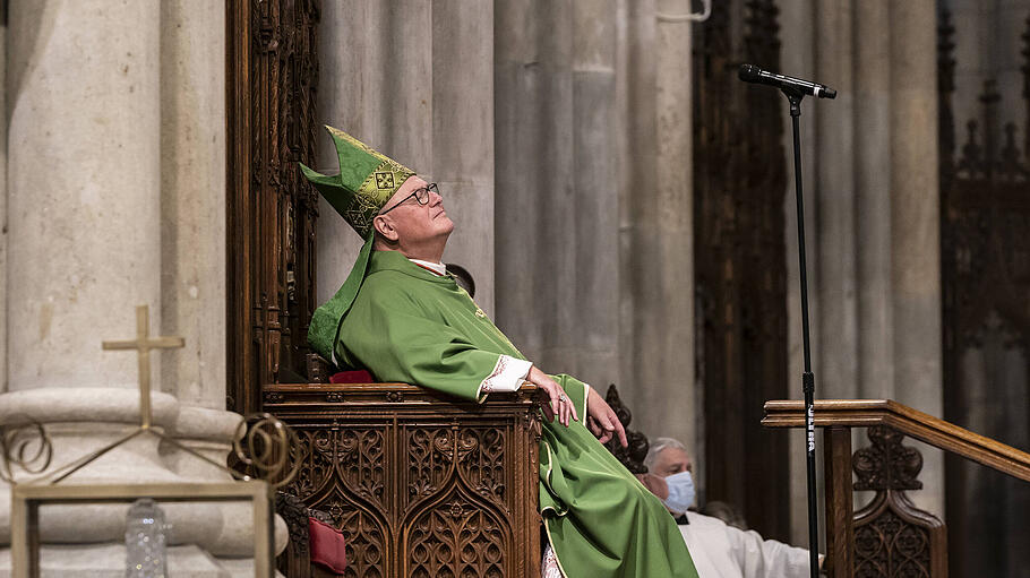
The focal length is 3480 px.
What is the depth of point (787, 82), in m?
10.758
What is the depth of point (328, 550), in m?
9.430
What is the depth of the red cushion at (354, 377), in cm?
1058.6
